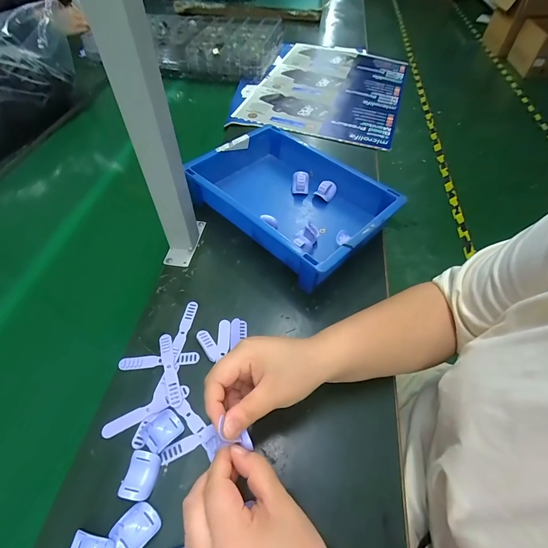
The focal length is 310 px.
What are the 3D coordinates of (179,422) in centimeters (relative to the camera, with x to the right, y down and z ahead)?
(-10.3, 16.1, 33.9)

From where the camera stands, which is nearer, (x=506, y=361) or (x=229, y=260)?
(x=506, y=361)

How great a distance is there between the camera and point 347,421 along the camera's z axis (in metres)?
0.37

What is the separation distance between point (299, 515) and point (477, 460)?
5.38 inches

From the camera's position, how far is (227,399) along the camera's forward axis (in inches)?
11.65

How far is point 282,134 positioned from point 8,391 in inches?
32.41

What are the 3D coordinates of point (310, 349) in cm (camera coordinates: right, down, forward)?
(3.4, 7.0, 29.3)

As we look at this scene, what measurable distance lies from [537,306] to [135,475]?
14.95 inches

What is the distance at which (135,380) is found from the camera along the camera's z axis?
1.212 feet

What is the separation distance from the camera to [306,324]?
1.385 ft

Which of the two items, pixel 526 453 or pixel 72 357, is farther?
pixel 72 357

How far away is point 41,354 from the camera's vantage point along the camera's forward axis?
2.510 feet

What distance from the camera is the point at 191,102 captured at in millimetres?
952

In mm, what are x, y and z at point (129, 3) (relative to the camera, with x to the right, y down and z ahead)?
(-121, -227, 261)

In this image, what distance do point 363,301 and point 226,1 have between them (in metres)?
1.58

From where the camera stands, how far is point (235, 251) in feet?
1.61

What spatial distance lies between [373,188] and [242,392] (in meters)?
0.40

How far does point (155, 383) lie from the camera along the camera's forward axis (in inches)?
14.44

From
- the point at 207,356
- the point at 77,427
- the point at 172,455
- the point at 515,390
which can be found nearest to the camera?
the point at 515,390

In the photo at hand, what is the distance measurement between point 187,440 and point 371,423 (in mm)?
208

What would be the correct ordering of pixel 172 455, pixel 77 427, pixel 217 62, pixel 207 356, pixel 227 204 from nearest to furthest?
pixel 172 455 → pixel 207 356 → pixel 227 204 → pixel 77 427 → pixel 217 62

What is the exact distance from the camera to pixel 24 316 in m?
0.76

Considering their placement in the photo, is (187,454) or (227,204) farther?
(227,204)
